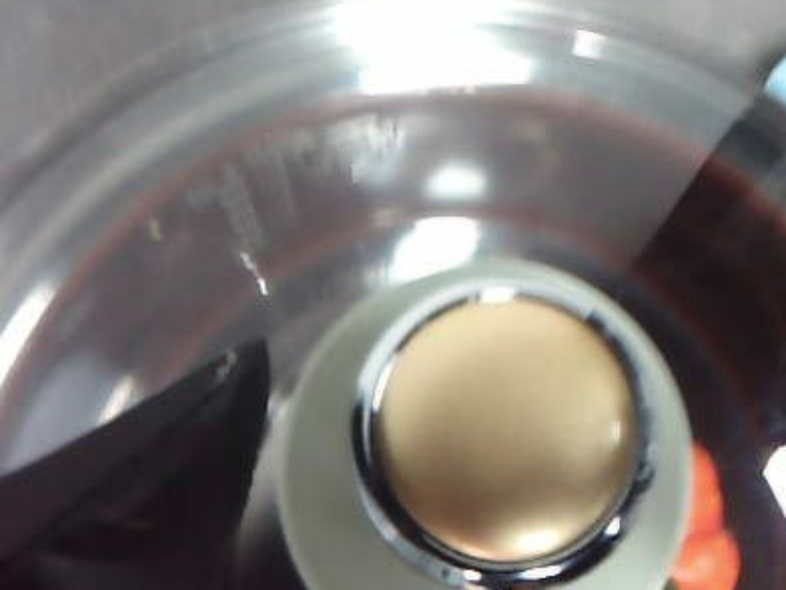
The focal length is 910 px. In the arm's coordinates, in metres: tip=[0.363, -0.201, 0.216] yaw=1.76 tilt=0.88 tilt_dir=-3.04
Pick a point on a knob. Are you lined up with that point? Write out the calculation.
Knob: at (506, 432)
Going straight down, the gripper lands at: (524, 378)
Gap right in the picture ~ -0.003 m
Gap up in the picture ~ -0.009 m
Picture right, in the arm's axes = (cos(yaw), sin(yaw)) = (cos(1.76), sin(1.76)) = (-0.188, 0.982)
Picture up, in the arm's axes = (-sin(yaw), cos(yaw)) = (-0.982, -0.188)
Move = gap right * picture right + gap up * picture up = -0.003 * (-0.188, 0.982) + (-0.009) * (-0.982, -0.188) = (0.009, -0.001) m
Target = tip + move = (0.363, -0.201) + (0.009, -0.001) = (0.372, -0.202) m
Length of the move = sqrt(0.009**2 + (-0.001)**2) = 0.009 m
Lined up (within 0.02 m)? 0.009 < 0.02, so yes
